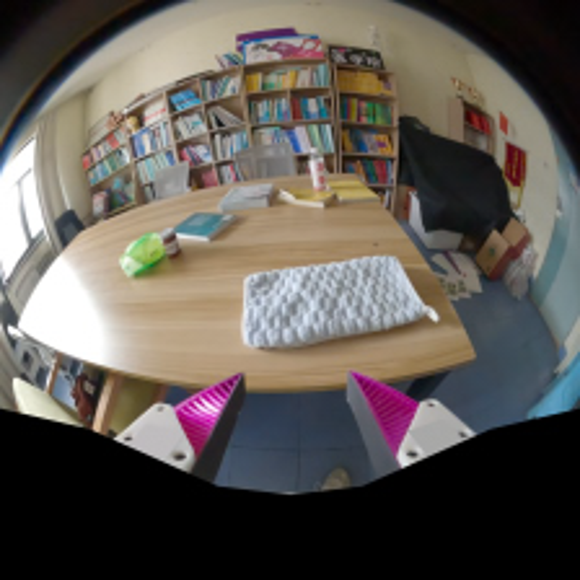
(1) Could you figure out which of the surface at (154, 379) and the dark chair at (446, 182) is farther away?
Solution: the dark chair at (446, 182)
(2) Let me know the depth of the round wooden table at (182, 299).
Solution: 52.0 cm
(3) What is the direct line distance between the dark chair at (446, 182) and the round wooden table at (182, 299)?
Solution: 213.8 cm
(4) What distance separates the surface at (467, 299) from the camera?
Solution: 129.2 cm
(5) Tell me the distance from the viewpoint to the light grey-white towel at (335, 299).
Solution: 41.9 cm
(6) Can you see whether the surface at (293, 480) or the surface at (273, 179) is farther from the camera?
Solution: the surface at (273, 179)
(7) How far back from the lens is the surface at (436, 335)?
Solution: 36.8 cm
